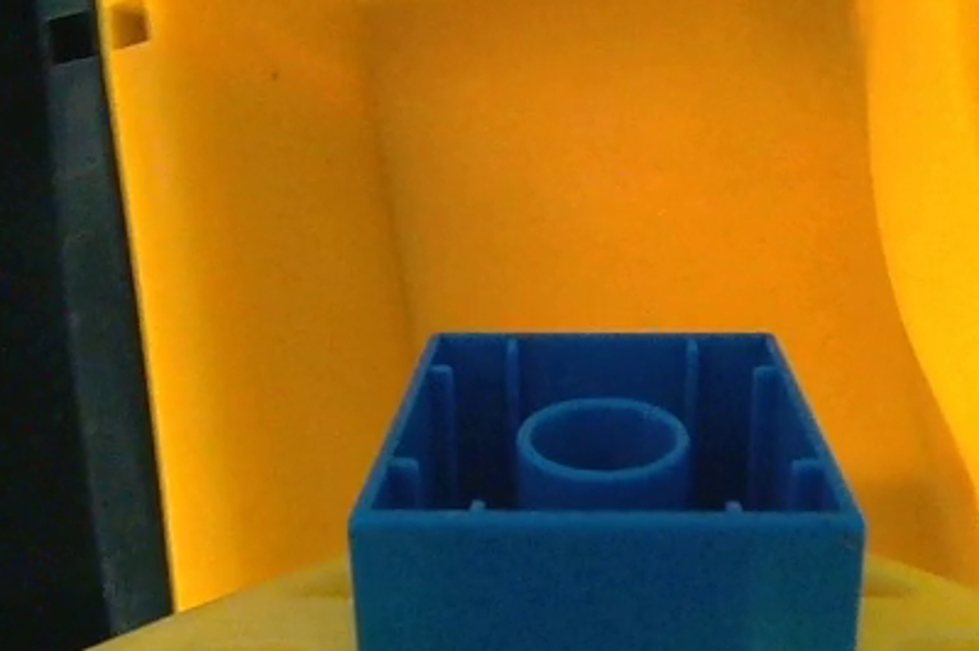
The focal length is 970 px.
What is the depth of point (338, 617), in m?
0.073
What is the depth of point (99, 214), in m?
0.134
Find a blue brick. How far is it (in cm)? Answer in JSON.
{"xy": [605, 610], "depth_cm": 5.7}
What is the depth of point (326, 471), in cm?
15.7
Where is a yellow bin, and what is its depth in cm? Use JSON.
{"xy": [241, 243], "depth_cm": 14.3}
